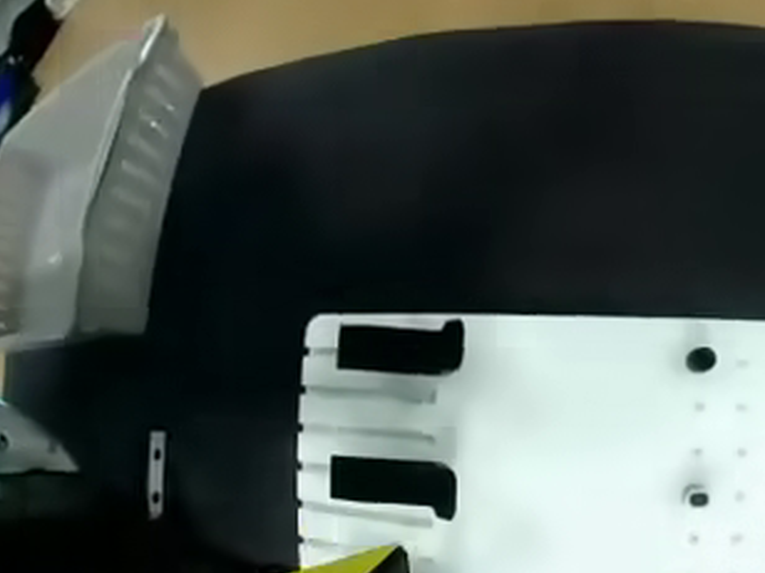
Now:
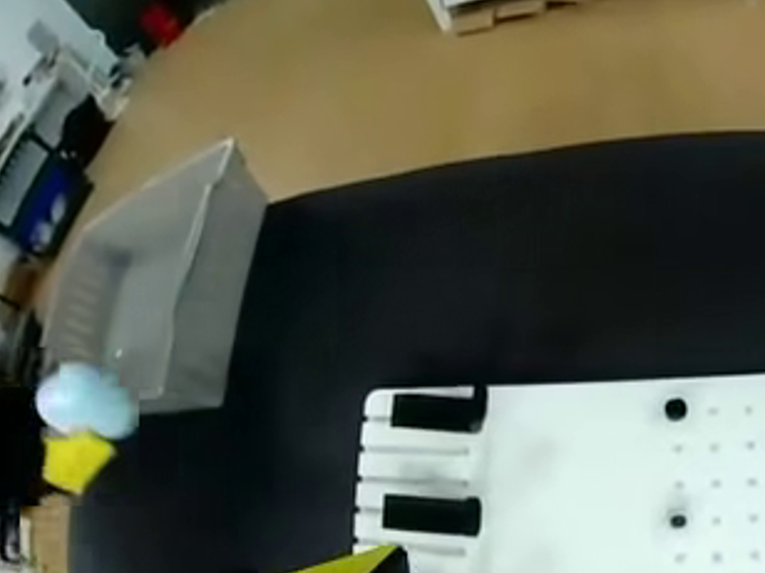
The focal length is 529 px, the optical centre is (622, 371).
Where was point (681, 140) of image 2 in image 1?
[714, 30]
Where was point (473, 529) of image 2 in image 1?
[445, 499]
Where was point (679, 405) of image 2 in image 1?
[706, 355]
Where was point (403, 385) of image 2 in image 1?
[356, 310]
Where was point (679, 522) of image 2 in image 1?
[697, 498]
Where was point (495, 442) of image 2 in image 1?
[474, 387]
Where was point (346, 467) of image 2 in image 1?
[285, 412]
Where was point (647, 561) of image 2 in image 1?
[655, 542]
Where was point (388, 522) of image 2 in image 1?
[340, 488]
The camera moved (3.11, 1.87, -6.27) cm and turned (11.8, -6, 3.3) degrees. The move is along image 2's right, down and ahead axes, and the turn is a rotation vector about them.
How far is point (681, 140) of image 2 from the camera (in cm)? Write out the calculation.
In image 1: (714, 30)
Lens distortion: too large to triangulate
Depth ≈ 35.6 cm
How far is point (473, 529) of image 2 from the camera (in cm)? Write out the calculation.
In image 1: (445, 499)
Lens distortion: too large to triangulate
Depth ≈ 26.0 cm
